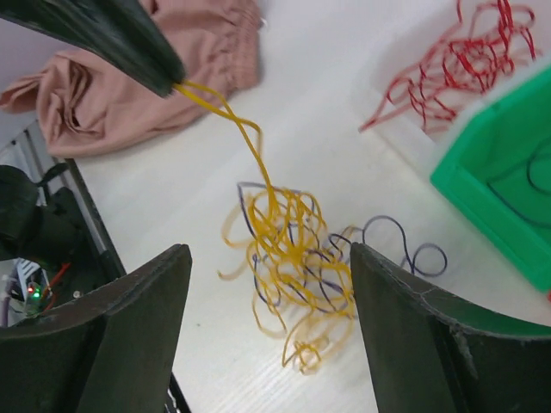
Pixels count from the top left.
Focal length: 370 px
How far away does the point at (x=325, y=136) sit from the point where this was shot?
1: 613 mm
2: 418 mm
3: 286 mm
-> 2: 418 mm
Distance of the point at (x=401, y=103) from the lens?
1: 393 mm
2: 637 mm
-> 1: 393 mm
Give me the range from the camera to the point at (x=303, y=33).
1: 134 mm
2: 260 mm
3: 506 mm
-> 3: 506 mm
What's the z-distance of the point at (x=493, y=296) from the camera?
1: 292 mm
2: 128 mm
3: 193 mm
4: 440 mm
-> 1: 292 mm
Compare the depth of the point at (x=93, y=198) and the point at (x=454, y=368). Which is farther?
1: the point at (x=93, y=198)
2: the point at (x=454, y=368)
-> 1: the point at (x=93, y=198)
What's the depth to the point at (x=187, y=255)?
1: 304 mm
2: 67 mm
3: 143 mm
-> 3: 143 mm
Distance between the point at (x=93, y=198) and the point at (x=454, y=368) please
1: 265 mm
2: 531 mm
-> 2: 531 mm
